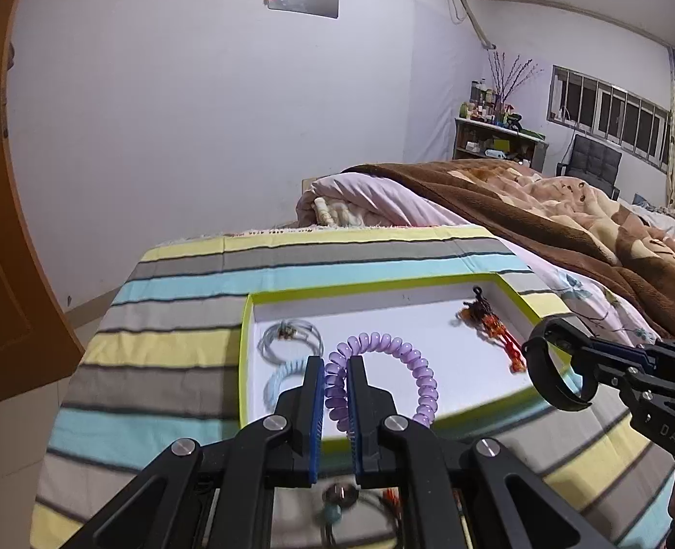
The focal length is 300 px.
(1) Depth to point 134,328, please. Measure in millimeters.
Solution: 264 mm from the camera.
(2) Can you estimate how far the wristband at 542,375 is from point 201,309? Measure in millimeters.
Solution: Straight line: 311 mm.
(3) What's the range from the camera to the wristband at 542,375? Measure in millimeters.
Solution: Looks like 130 mm.
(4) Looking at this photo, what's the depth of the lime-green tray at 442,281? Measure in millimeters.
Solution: Around 312 mm.
